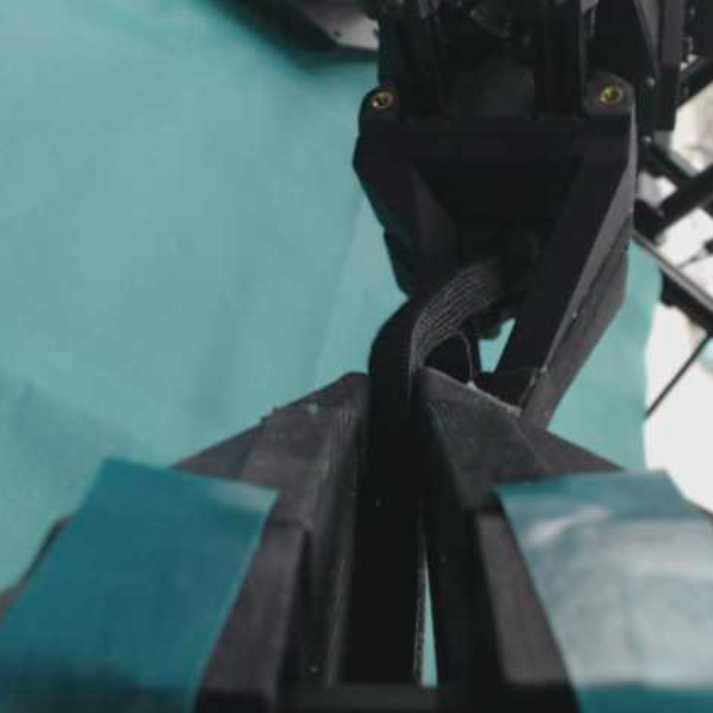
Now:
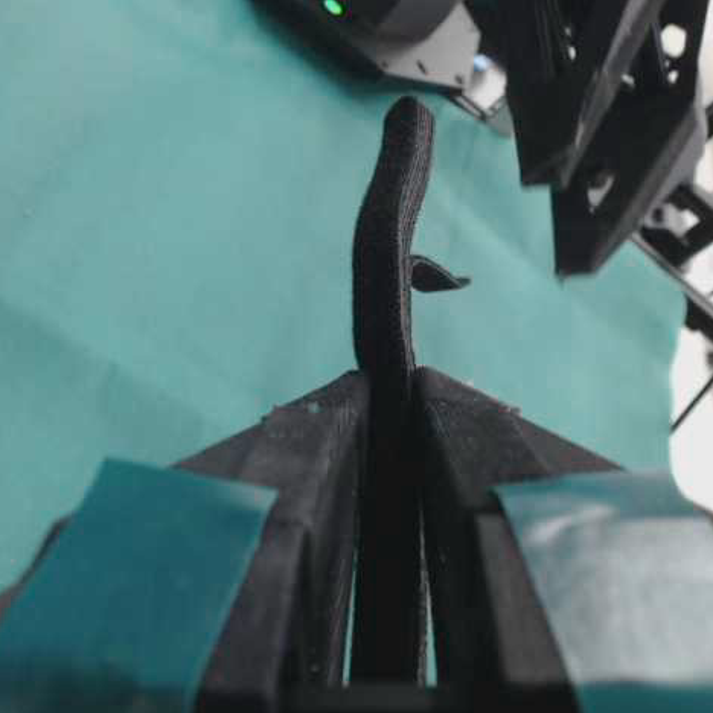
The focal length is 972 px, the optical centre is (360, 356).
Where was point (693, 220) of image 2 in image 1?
[670, 188]
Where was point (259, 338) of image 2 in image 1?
[196, 344]
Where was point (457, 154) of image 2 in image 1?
hidden
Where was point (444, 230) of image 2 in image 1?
hidden
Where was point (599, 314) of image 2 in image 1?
hidden
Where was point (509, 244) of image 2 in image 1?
hidden
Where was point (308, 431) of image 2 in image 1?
on the gripper
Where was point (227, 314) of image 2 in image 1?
[160, 319]
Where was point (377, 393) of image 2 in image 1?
on the gripper
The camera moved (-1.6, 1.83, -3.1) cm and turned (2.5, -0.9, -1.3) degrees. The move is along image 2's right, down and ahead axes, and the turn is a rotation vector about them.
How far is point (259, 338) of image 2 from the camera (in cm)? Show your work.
Same point in image 1: (196, 344)
Lens distortion: small
Corrected for the turn = (196, 344) rotated by (-2.5, 0.9, 1.3) degrees = (211, 383)
Disparity in x = 211 - 259 = -48 px
Pixels from centre = 211 - 360 = -149 px
Depth = (focal length · move right - pixels from centre · move ahead) / disparity = (972 · (-1.6) - (-149) · (-3.1)) / (-48) = (-1555.2 - 461.9) / (-48) = -2017.1 / (-48) = 42.0 cm
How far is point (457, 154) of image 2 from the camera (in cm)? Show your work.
Same point in image 1: hidden, so can't triangulate
Estimated depth ≈ 62.2 cm
